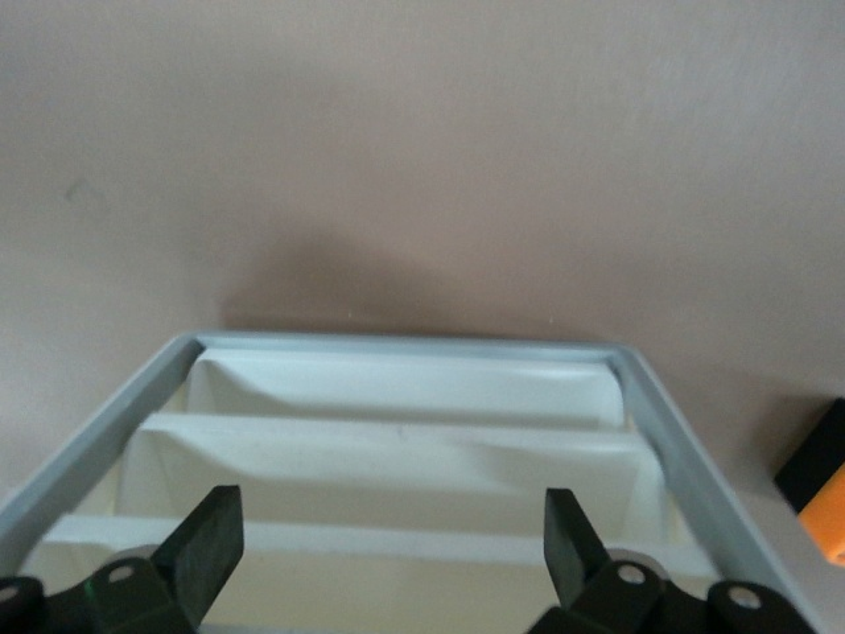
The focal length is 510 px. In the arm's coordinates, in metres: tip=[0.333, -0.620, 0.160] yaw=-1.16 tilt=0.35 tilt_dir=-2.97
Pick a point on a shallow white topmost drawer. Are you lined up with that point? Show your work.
Shallow white topmost drawer: pixel (398, 534)
Where the gripper would land: (431, 311)
Error right in the picture ~ -0.003 m
Error up in the picture ~ -0.027 m
Picture right, in the arm's axes = (cos(yaw), sin(yaw)) = (cos(-1.16), sin(-1.16)) = (0.399, -0.917)
Picture up, in the arm's axes = (-sin(yaw), cos(yaw)) = (0.917, 0.399)
Move = error right * picture right + error up * picture up = -0.003 * (0.399, -0.917) + (-0.027) * (0.917, 0.399) = (-0.026, -0.008) m
Goal = tip + move = (0.333, -0.620) + (-0.026, -0.008) = (0.307, -0.628) m
Length of the move = sqrt((-0.026)**2 + (-0.008)**2) = 0.027 m
Lined up (within 0.02 m)? 0.027 >= 0.02, so no
